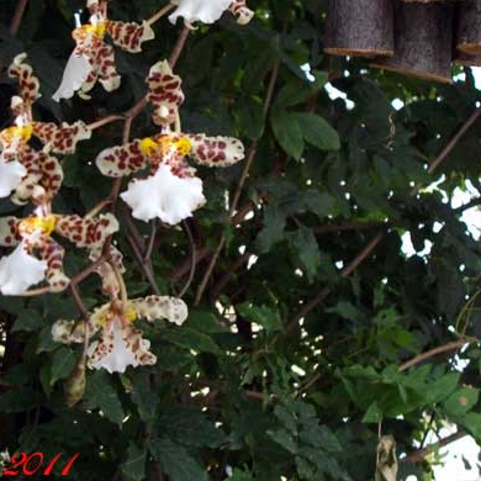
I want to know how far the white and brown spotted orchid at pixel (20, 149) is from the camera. Around 50.7 centimeters.
